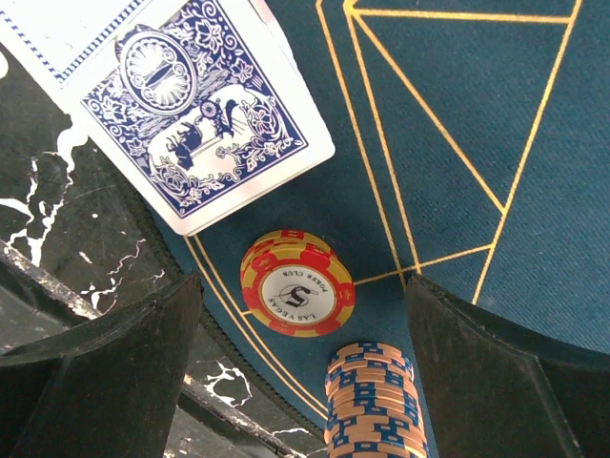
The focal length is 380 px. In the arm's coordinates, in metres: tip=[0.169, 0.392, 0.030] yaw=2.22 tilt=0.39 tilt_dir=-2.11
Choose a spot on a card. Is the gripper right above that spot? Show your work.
Card: pixel (193, 100)
Where the gripper would land: (301, 282)
Gap right in the picture ≈ -0.029 m
Gap up in the picture ≈ 0.071 m
Picture right, in the arm's axes = (cos(yaw), sin(yaw)) = (cos(2.22), sin(2.22)) = (-0.605, 0.797)
Picture up, in the arm's axes = (-sin(yaw), cos(yaw)) = (-0.797, -0.605)
Move = gap right × picture right + gap up × picture up = -0.029 × (-0.605, 0.797) + 0.071 × (-0.797, -0.605) = (-0.039, -0.066) m
Target = tip + move = (0.169, 0.392) + (-0.039, -0.066) = (0.130, 0.326) m
Length of the move = √((-0.039)² + (-0.066)²) = 0.077 m
Lined up (within 0.02 m)? 0.077 ≥ 0.02, so no
